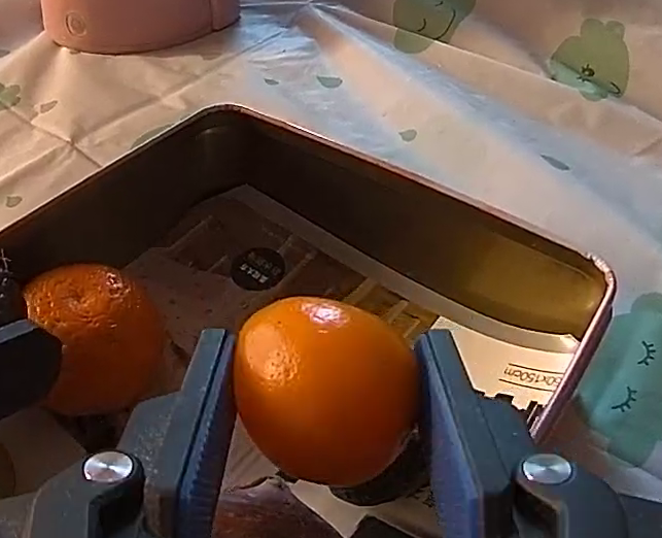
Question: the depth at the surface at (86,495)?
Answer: around 0.075m

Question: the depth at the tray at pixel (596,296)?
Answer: around 0.160m

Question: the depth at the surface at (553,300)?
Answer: around 0.177m

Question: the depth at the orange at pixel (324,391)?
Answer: around 0.105m

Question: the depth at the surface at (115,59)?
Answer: around 0.350m

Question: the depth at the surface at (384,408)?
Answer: around 0.106m

